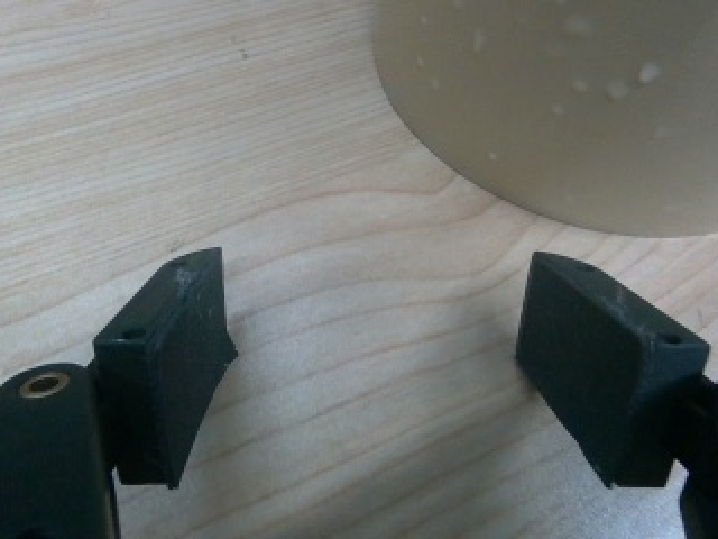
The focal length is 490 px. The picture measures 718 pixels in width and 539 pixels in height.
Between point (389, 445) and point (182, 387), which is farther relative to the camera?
point (389, 445)

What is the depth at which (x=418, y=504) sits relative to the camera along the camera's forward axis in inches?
3.61

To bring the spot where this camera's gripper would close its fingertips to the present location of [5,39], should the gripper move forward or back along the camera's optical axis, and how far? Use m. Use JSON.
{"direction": "forward", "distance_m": 0.033}

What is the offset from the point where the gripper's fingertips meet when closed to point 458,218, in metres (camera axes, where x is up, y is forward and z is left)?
(0.019, 0.011, -0.021)

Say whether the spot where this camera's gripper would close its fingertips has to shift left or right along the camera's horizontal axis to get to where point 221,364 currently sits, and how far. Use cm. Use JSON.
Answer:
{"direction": "left", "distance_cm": 3.1}

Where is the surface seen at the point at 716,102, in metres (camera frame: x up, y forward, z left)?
(0.028, 0.084, -0.059)

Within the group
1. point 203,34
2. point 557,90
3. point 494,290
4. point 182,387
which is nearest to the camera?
point 182,387

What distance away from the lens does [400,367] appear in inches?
4.10

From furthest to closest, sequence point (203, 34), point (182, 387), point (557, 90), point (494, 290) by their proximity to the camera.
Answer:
point (203, 34) > point (494, 290) > point (557, 90) > point (182, 387)

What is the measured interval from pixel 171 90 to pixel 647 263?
0.136 meters

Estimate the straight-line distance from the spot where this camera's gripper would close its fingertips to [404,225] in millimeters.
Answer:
21

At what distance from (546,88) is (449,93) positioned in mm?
25

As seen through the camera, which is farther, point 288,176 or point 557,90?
point 288,176

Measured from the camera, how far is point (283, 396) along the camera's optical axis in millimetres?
99

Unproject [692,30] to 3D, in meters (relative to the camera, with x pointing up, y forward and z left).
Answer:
(0.036, 0.075, -0.049)

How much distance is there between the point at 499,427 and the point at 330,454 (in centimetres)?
3.4

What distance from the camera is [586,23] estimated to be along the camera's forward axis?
81mm

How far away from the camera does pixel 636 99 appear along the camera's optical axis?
0.287ft

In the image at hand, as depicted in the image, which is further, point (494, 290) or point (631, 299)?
point (494, 290)

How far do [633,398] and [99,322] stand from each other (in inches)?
4.00

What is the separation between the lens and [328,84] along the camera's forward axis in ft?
0.472

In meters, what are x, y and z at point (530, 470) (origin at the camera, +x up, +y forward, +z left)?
(-0.039, 0.096, -0.033)

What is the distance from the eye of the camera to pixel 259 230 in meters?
0.118

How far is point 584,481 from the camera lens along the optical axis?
0.096 meters

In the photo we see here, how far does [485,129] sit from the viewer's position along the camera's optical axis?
11.3 cm

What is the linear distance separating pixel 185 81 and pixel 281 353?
0.090 m

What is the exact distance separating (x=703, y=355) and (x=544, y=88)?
56mm
